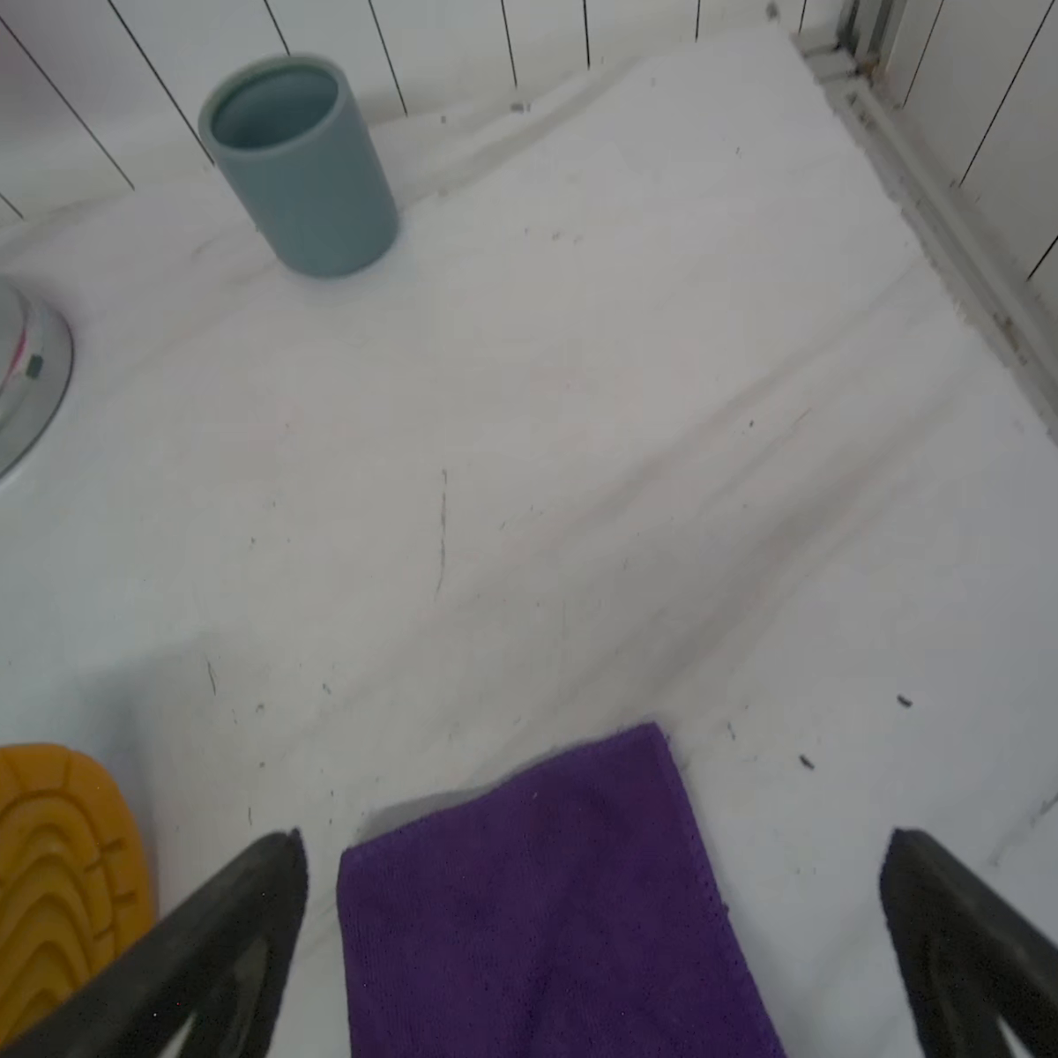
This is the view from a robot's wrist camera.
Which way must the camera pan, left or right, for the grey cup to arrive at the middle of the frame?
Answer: left
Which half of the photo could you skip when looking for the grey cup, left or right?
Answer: right
